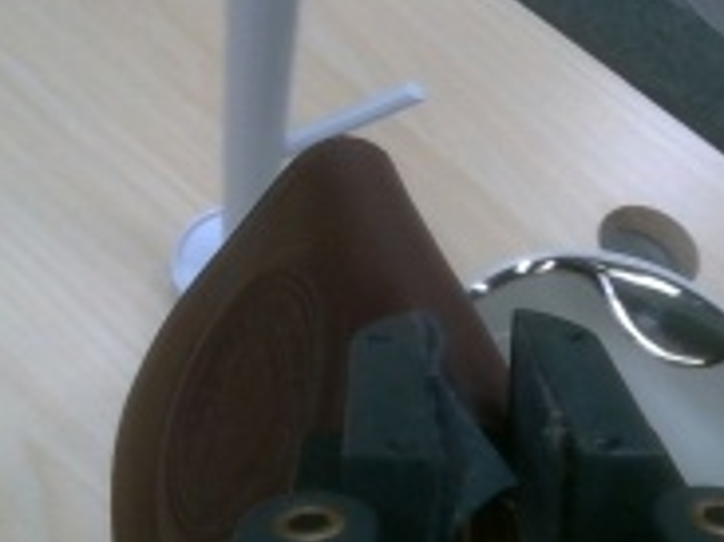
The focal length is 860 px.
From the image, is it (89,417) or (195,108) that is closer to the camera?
(89,417)

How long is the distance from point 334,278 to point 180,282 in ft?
0.662

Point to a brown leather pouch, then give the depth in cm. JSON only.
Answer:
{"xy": [235, 405], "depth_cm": 14.0}

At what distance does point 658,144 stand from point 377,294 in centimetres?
34.8

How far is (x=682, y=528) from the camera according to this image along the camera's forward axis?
0.068 metres

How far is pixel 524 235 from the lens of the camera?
389 millimetres

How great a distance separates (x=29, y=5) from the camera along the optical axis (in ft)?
1.359

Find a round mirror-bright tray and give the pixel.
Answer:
[718,429]

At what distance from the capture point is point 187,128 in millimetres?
390

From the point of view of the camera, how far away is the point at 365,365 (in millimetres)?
96

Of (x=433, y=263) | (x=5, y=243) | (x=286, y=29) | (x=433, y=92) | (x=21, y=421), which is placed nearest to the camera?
(x=433, y=263)

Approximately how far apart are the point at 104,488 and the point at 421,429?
0.242 m

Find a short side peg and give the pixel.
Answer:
[365,108]

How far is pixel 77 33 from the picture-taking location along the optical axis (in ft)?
1.345

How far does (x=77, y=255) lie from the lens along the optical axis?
345 millimetres

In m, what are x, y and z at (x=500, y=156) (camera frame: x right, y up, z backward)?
(0.066, 0.054, -0.415)

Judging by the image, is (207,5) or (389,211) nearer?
(389,211)

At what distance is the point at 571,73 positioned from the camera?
0.456 metres

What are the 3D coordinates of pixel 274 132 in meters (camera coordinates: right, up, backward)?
(-0.027, 0.042, -0.269)

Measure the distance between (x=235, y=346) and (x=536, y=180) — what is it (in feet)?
0.951
